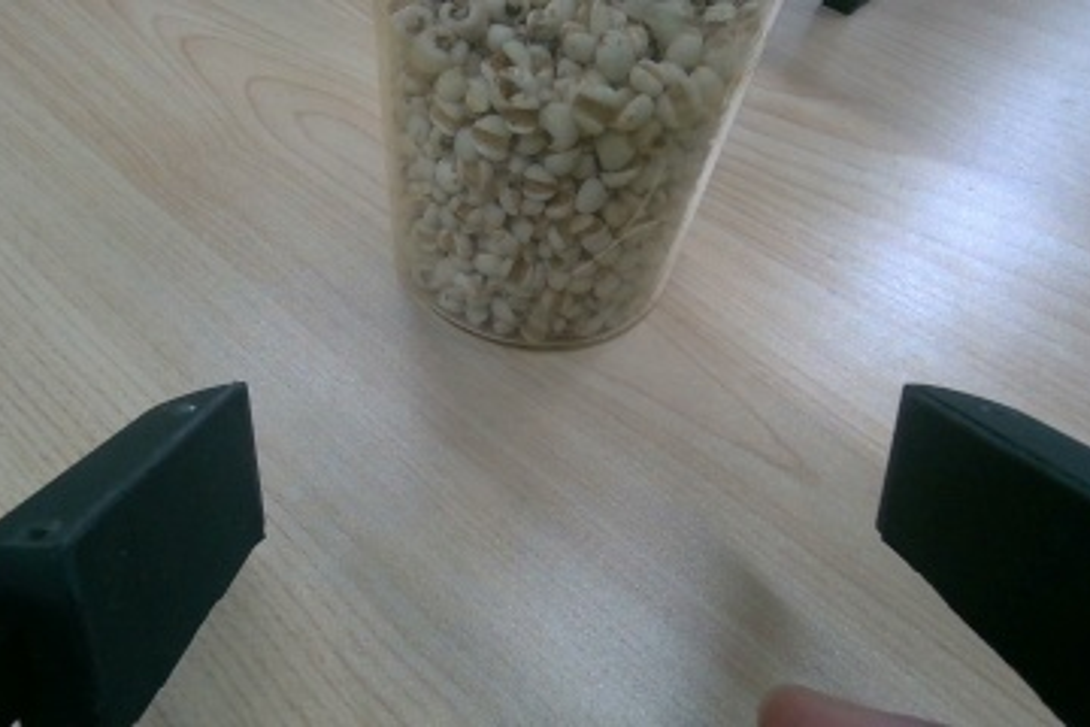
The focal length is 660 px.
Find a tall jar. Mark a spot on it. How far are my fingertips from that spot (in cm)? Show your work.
Where the fingertips would meet: pixel (565, 414), depth ≈ 11.2 cm
Tall jar: pixel (561, 101), depth ≈ 10.4 cm
Forward = object depth − fingertip depth = 10.4 − 11.2 = -0.8 cm
Right of the fingertips ≈ -0.1 cm
Down from the fingertips ≈ -5.0 cm
Distance = √(forward² + right² + down²) = √((-0.8)² + (-0.1)² + (-5.0)²) = 5.1 cm
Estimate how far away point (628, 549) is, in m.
0.126
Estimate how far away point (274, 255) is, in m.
0.161
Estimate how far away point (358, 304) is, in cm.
15.5
